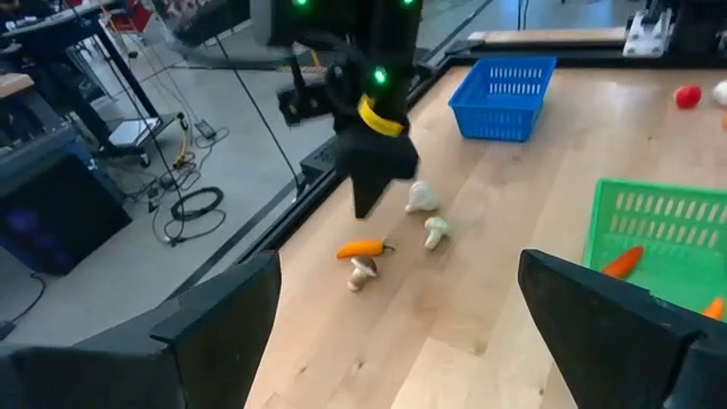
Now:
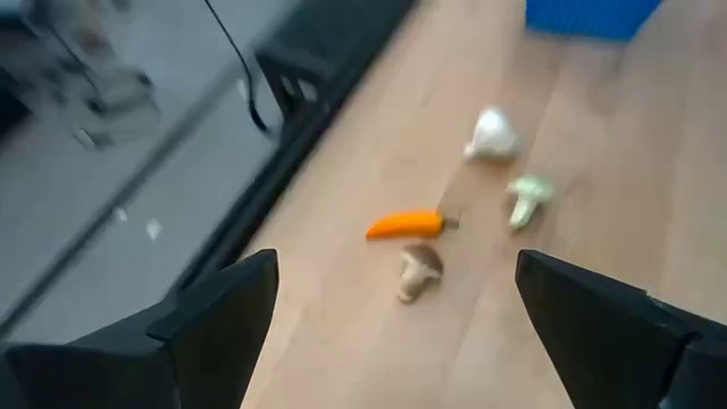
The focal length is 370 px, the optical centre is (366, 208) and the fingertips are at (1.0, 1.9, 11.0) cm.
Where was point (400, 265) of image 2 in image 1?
[352, 269]
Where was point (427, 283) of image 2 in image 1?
[368, 279]
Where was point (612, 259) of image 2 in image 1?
[488, 268]
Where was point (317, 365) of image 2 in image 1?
[293, 326]
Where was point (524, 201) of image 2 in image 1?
[431, 232]
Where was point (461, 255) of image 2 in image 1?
[393, 265]
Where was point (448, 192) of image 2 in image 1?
[392, 233]
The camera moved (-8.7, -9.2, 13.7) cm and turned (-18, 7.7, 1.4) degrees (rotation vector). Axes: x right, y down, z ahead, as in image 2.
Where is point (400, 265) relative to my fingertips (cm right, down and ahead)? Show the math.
Same point in image 1: (352, 269)
Lens distortion: small
With the camera's turn undone = (352, 269) rotated by (18, -7.7, -1.4) degrees = (301, 153)
Disparity in y = 153 − 265 = -112 px
Pixels from centre = 153 − 208 = -55 px
Depth = (focal length × move down − pixels from centre × move ahead) ÷ disparity = (370 × (-9.2) − (-55) × 13.7) ÷ (-112) = (-3404 − (-753.5)) ÷ (-112) = -2650.5 ÷ (-112) = 23.7 cm
Right of the camera = (x − centre x) × depth ÷ focal length = (400 − 366) × 23.7 ÷ 370 = 2.2 cm
Down from the camera = (y − centre y) × depth ÷ focal length = (265 − 208) × 23.7 ÷ 370 = 3.7 cm
Offset = (right, down, depth) − fingertips = (2.2, 3.7, 23.7) − (1.0, 1.9, 11.0) = (1.2, 1.8, 12.7) cm
Is that point where the fingertips would close? no
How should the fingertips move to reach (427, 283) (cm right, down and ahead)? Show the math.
Same point in image 1: (368, 279)
Lens distortion: small
With the camera's turn undone = (368, 279) rotated by (18, -7.7, -1.4) degrees = (318, 162)
Disparity in y = 162 − 283 = -121 px
Pixels from centre = 162 − 208 = -46 px
Depth = (focal length × move down − pixels from centre × move ahead) ÷ disparity = (370 × (-9.2) − (-46) × 13.7) ÷ (-121) = (-3404 − (-630.2)) ÷ (-121) = -2773.8 ÷ (-121) = 22.9 cm
Right of the camera = (x − centre x) × depth ÷ focal length = (427 − 366) × 22.9 ÷ 370 = 3.8 cm
Down from the camera = (y − centre y) × depth ÷ focal length = (283 − 208) × 22.9 ÷ 370 = 4.6 cm
Offset = (right, down, depth) − fingertips = (3.8, 4.6, 22.9) − (1.0, 1.9, 11.0) = (2.8, 2.7, 11.9) cm
Is that point where the fingertips would close? no
